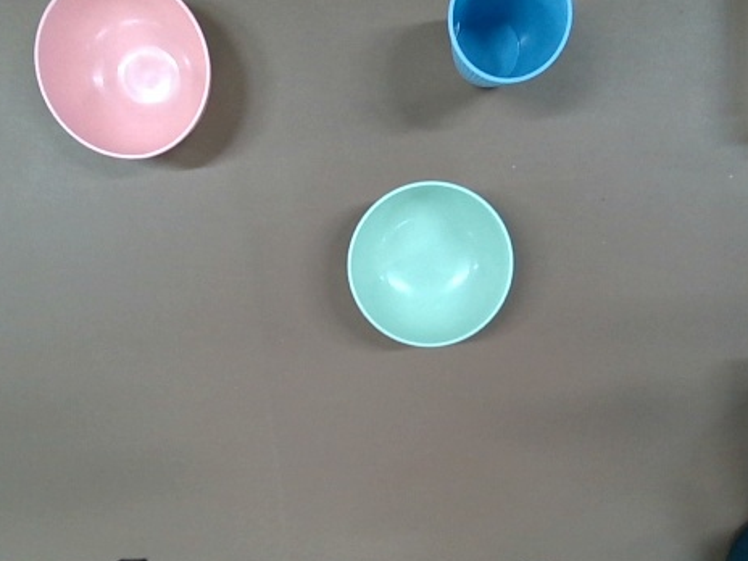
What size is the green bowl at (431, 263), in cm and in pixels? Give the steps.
True span: about 13.9 cm
Edge pixels: (430, 181), (430, 345)
Apparent span = 345 - 181 = 164 px
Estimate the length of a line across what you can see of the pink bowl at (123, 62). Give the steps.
True span: about 13.5 cm
Edge pixels: (36, 63), (210, 63)
Apparent span = 210 - 36 = 174 px
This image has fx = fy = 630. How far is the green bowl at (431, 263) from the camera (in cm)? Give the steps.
Distance from the camera = focal length * true span / apparent span = 630 * 13.9 / 164 = 53.4 cm
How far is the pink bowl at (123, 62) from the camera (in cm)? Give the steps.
Distance from the camera = focal length * true span / apparent span = 630 * 13.5 / 174 = 48.9 cm
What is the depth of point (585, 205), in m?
0.551
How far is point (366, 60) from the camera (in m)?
0.525
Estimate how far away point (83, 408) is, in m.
0.603
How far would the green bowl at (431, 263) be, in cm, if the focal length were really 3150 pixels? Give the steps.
Distance from the camera = focal length * true span / apparent span = 3150 * 13.9 / 164 = 267.0 cm
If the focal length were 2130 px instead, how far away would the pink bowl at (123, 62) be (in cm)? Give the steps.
Distance from the camera = focal length * true span / apparent span = 2130 * 13.5 / 174 = 165.3 cm
